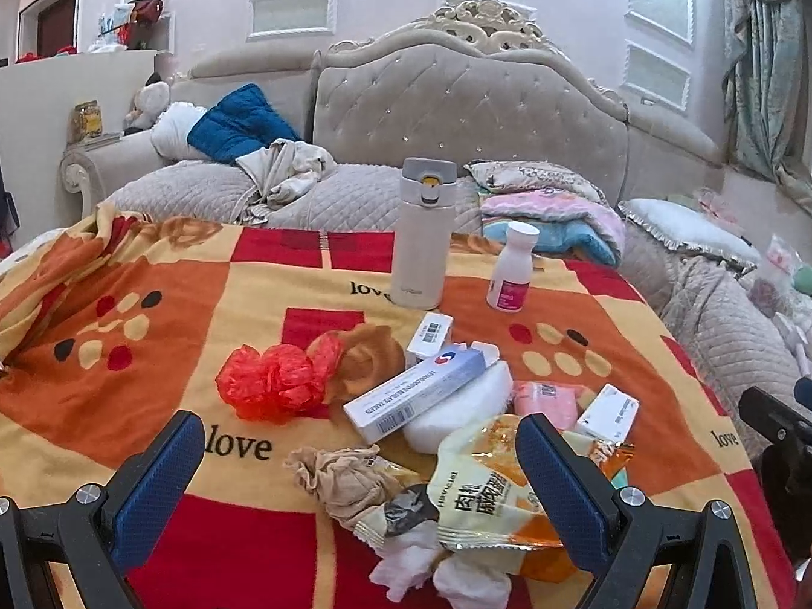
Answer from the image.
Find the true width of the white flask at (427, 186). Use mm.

Around 60 millimetres

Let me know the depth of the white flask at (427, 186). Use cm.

Around 34.7 centimetres

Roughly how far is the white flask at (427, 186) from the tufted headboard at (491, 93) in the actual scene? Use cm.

Around 131.2 centimetres

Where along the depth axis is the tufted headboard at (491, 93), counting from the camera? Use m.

Around 1.278 metres

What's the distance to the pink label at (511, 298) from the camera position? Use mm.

Around 428 millimetres

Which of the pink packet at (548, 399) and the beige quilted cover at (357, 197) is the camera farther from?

The beige quilted cover

